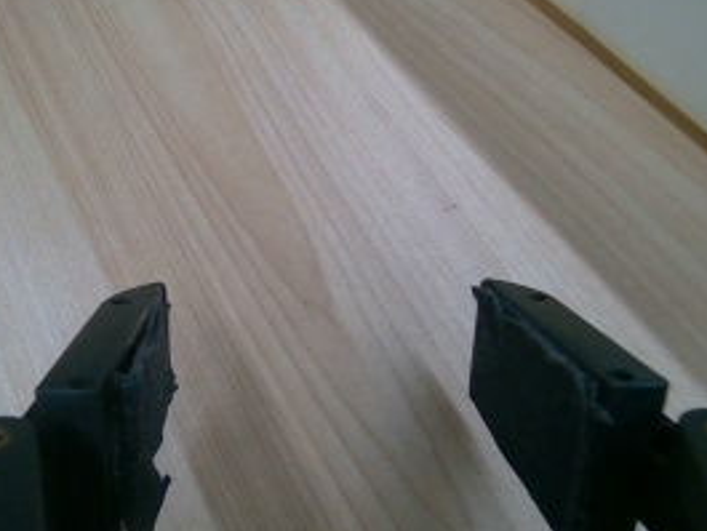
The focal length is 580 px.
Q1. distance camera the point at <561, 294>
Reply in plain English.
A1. The point at <561, 294> sits 0.130 m from the camera.

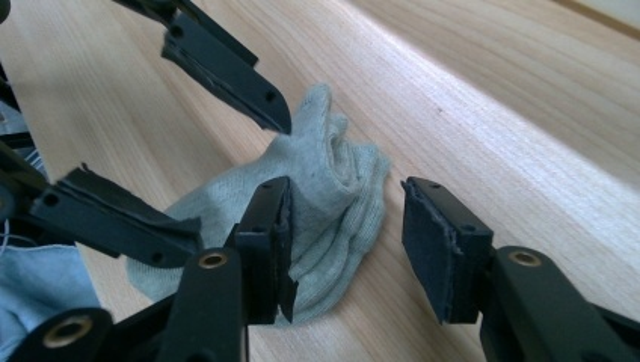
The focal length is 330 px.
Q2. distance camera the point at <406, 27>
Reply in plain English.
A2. The point at <406, 27> sits 0.138 m from the camera.

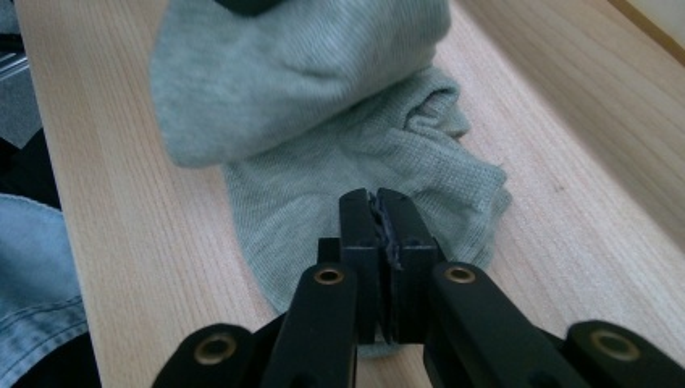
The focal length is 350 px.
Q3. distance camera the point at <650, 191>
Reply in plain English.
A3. The point at <650, 191> sits 0.107 m from the camera.

